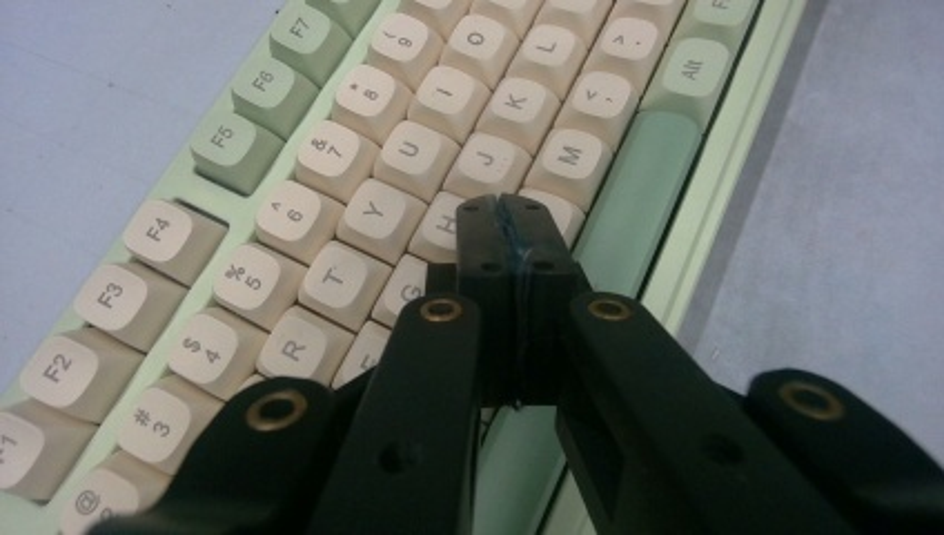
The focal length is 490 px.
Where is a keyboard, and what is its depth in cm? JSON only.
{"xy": [335, 168], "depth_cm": 12.2}
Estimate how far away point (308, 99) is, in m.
0.13
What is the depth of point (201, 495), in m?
0.05
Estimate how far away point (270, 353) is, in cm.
11.1
